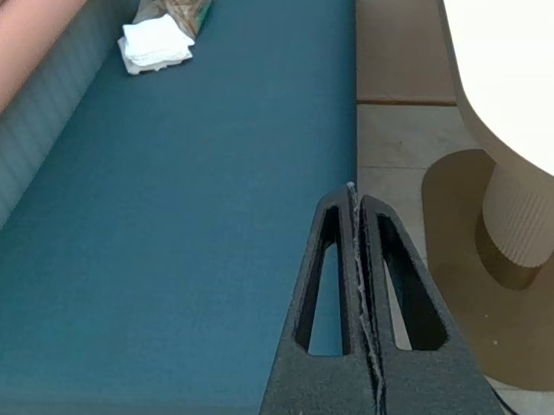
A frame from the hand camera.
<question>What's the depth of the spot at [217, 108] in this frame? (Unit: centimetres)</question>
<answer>Approximately 96.1 cm.</answer>
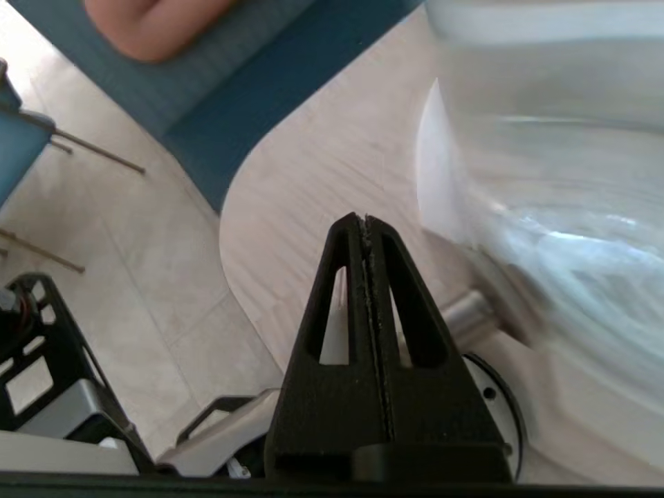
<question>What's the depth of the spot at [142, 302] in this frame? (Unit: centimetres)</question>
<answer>Approximately 155.4 cm.</answer>
